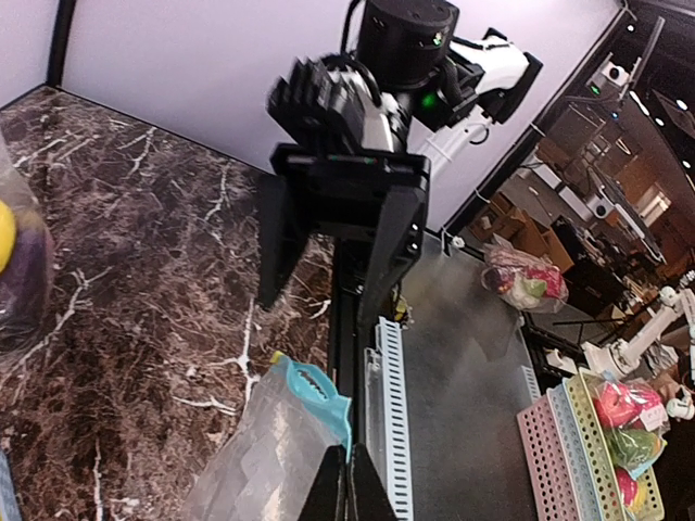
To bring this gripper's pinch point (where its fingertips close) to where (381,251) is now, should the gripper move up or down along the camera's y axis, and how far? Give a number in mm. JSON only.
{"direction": "up", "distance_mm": 60}

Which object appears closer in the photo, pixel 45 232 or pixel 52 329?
pixel 45 232

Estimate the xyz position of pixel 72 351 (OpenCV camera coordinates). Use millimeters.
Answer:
(-285, 95, 321)

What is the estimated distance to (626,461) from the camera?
37.5cm

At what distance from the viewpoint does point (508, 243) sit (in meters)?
3.192

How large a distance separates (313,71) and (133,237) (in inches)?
16.54

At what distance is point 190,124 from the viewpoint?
0.718m

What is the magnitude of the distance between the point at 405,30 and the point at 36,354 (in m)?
0.440

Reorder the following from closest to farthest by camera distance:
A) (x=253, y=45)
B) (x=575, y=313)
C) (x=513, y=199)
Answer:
(x=253, y=45) → (x=575, y=313) → (x=513, y=199)

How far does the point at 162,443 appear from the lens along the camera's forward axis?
315 millimetres

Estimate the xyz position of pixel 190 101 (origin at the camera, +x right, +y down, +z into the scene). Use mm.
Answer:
(-307, -334, 684)

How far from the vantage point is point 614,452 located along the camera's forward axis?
40.3 centimetres

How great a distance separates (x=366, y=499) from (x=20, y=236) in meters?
0.348

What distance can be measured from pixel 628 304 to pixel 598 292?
0.533m

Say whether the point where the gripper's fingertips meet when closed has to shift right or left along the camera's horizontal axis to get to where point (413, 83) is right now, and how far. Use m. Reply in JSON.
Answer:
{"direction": "right", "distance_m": 0.048}

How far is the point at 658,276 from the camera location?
3323 millimetres

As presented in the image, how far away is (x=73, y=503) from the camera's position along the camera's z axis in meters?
0.227

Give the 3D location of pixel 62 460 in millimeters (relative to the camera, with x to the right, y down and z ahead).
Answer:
(-258, 185, 247)

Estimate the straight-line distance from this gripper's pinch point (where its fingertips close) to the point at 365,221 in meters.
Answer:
0.176

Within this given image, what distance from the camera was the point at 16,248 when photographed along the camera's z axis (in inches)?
9.65

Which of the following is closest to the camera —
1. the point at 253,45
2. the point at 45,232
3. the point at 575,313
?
the point at 45,232

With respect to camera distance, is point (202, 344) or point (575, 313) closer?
point (202, 344)

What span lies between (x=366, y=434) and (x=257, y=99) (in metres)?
0.628

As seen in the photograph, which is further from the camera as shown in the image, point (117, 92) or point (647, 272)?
point (647, 272)

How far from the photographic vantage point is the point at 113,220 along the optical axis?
0.458 m

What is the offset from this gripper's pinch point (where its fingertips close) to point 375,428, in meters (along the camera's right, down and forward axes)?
(0.045, 0.161, 0.357)

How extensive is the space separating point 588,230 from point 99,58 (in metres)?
4.202
